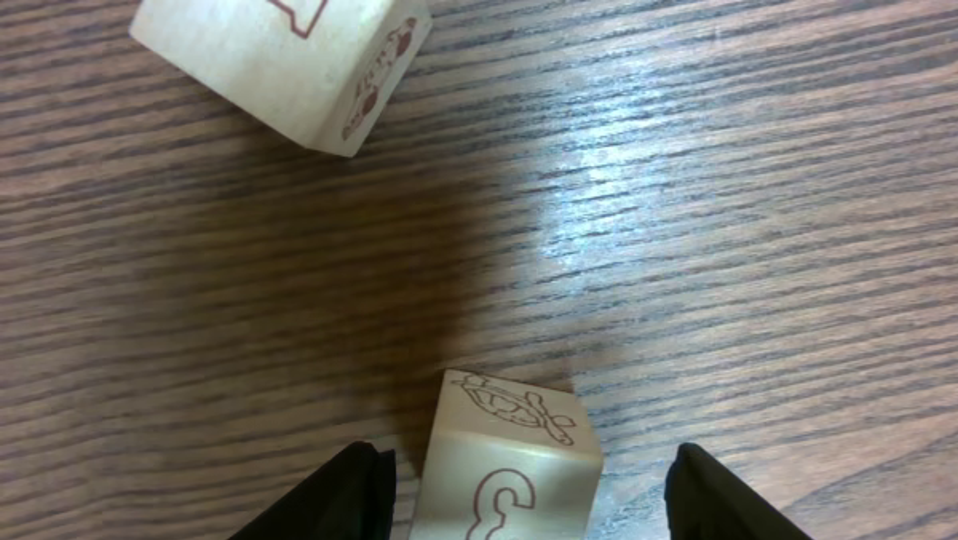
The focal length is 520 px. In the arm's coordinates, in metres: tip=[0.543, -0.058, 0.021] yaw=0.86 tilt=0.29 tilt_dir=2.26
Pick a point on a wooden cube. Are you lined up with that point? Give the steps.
Wooden cube: at (513, 472)
Spot straight below the gripper: (507, 472)
Offset right in the image ~ 0.000 m
Offset up in the image ~ 0.004 m
Image right, in the arm's axes = (cos(yaw), sin(yaw)) = (cos(0.86), sin(0.86)) = (0.652, 0.758)
Image up, in the arm's axes = (-sin(yaw), cos(yaw)) = (-0.758, 0.652)
Move = offset right * image right + offset up * image up = 0.000 * (0.652, 0.758) + 0.004 * (-0.758, 0.652) = (-0.003, 0.003) m
New position = tip + move = (0.543, -0.058) + (-0.003, 0.003) = (0.540, -0.055) m
Distance to move = sqrt((-0.003)**2 + 0.003**2) = 0.004 m
Lined up (within 0.02 m)? 0.004 < 0.02, so yes
